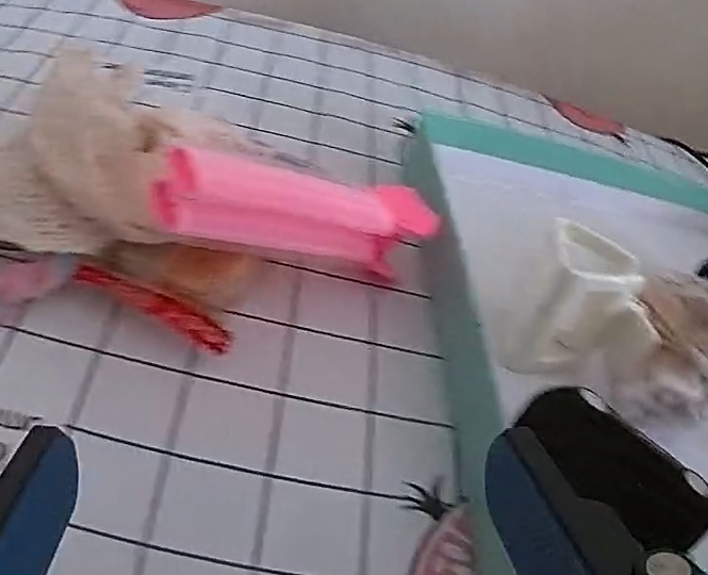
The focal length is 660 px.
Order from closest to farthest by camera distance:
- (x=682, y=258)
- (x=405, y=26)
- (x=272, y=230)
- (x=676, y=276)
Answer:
1. (x=272, y=230)
2. (x=676, y=276)
3. (x=682, y=258)
4. (x=405, y=26)

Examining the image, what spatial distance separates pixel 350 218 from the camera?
21.2 cm

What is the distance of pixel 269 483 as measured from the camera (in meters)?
0.18

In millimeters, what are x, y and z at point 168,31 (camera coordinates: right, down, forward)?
(-106, -150, 350)

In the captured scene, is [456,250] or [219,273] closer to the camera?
[219,273]

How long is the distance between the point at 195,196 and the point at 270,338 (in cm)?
6.5

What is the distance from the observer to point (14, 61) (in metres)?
0.29

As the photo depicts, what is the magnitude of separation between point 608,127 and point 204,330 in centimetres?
34.1

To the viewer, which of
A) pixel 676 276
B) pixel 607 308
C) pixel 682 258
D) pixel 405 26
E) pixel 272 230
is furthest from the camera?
pixel 405 26

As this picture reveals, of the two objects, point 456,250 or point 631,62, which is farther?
point 631,62

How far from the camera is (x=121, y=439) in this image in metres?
0.17

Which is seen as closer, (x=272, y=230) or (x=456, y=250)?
(x=272, y=230)

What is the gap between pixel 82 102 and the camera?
17.4 centimetres

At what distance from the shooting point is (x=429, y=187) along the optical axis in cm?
26.3

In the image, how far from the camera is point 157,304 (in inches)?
7.61

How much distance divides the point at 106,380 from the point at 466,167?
0.20m

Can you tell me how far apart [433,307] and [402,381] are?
38 millimetres

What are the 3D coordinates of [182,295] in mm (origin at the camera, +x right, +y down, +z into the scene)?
(-52, 3, 194)

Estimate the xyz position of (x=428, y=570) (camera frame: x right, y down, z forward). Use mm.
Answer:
(22, 80, 172)

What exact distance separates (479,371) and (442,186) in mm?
83

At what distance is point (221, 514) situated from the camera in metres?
0.17

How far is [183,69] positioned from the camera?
0.32m

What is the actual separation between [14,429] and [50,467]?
9.1 centimetres
